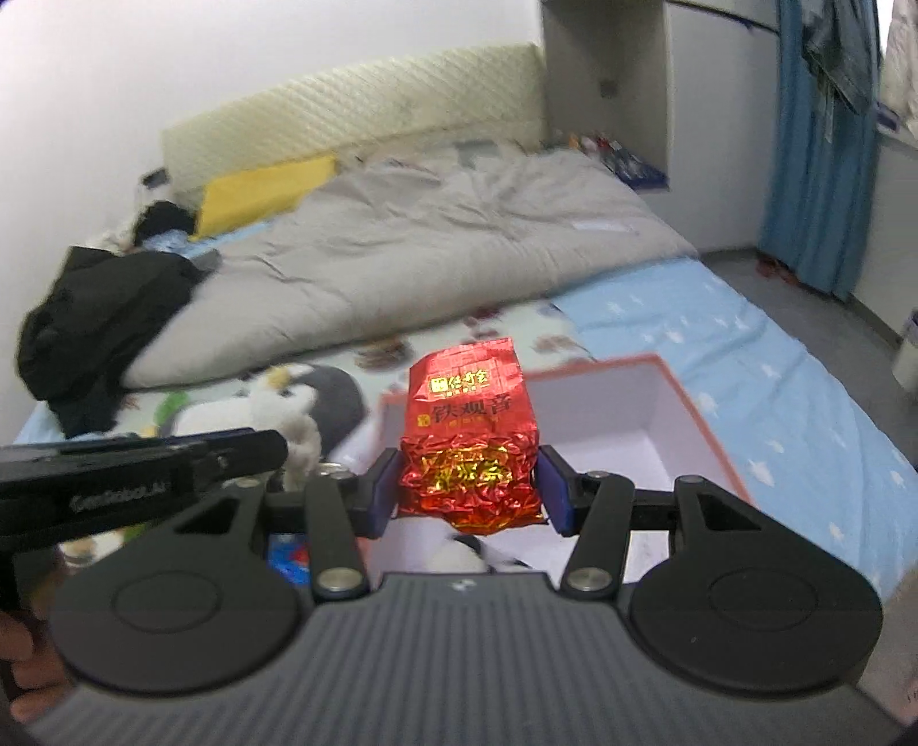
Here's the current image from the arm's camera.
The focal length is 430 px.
the red foil packet at 471,436 - width: 2 inches
depth of the red foil packet at 471,436: 6 inches
